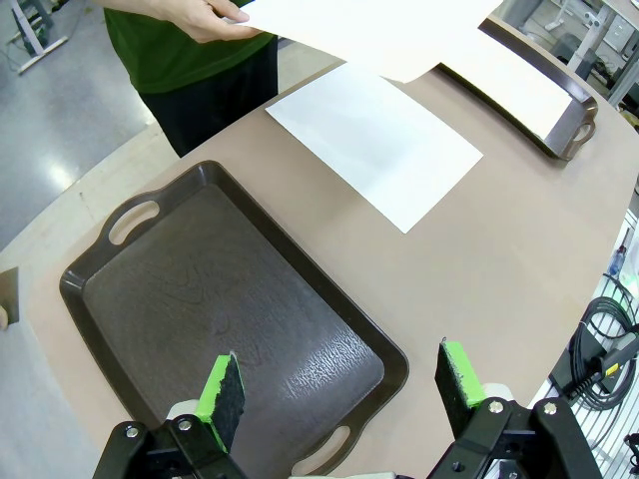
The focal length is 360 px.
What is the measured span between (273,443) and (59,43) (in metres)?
2.978

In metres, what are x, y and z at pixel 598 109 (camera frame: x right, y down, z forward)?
(0.670, -0.324, 0.635)

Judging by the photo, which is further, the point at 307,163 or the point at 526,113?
the point at 526,113

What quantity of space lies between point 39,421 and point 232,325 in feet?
4.357

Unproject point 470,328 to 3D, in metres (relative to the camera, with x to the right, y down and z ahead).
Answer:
(0.195, 0.109, 0.429)

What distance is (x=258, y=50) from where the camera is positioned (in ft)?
2.250

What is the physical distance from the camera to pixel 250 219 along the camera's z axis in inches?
18.40

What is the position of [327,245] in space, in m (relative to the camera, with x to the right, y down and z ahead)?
(0.012, 0.002, 0.466)

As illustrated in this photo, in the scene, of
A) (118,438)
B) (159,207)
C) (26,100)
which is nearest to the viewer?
(118,438)

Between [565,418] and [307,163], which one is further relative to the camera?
[307,163]

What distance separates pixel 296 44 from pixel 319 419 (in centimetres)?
204.8

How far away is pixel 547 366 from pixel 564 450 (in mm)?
440

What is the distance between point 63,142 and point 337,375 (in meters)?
1.937

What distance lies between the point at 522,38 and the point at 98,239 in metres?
0.997

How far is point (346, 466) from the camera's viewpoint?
35.9 cm

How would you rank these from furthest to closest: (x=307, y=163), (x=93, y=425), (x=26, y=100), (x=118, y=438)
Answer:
1. (x=26, y=100)
2. (x=307, y=163)
3. (x=93, y=425)
4. (x=118, y=438)

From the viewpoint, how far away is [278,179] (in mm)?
503

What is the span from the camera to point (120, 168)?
1.480 m

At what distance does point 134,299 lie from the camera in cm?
41.9

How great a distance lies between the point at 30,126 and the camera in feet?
5.230

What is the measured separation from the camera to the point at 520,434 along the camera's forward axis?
0.083m

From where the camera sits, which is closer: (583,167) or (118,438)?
(118,438)

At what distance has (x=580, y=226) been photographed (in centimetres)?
50.2
